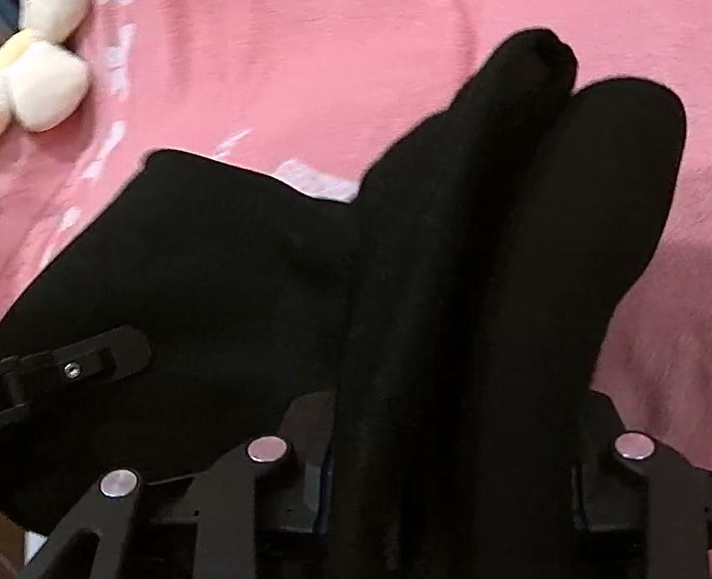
Operator: how far away is point (376, 456) from point (170, 142)
I need it in millimeters.
Robot: Somewhere around 567 mm.
Operator: Point (376, 456): less than 42 mm from camera? Reply YES or NO.
Robot: NO.
Operator: How much distance separates the camera from point (698, 271)? I need it in millimeters.
Robot: About 162 mm.
Operator: Out of point (695, 281) and point (22, 276), which is closer in?
Robot: Point (695, 281), by the look of it.
Operator: Depth-wise, point (568, 563) or point (170, 142): which comes first?
Robot: That's point (568, 563).
Operator: What's the range from the camera to point (39, 4)? I need it in millimeters.
Robot: About 690 mm from the camera.
